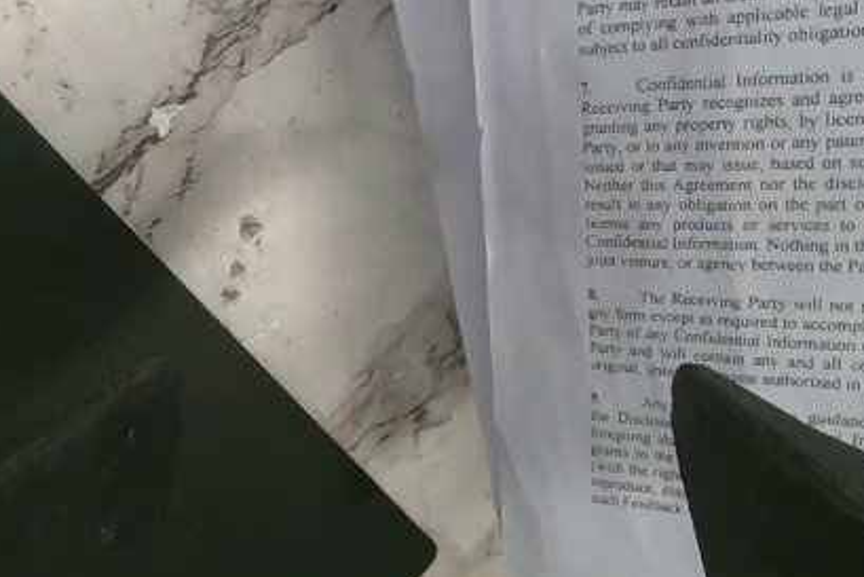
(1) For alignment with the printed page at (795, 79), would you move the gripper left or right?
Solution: That's right.
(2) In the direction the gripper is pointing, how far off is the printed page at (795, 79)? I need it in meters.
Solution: Roughly 0.054 m.
